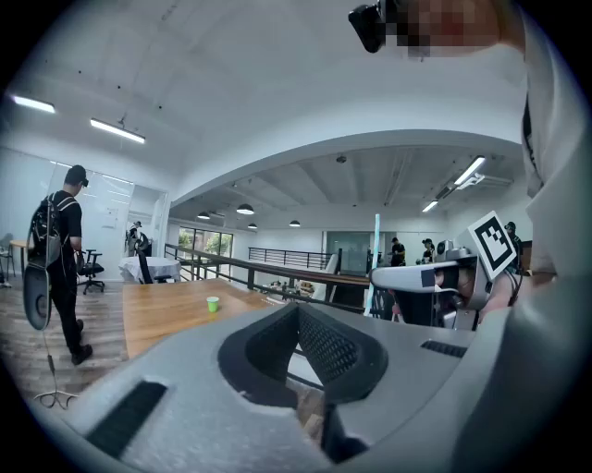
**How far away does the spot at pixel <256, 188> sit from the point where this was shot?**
18.3 ft.

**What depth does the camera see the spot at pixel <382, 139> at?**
3.2 ft.

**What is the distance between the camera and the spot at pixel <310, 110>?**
4.1 ft.

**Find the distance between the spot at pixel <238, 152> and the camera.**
5.7 ft.

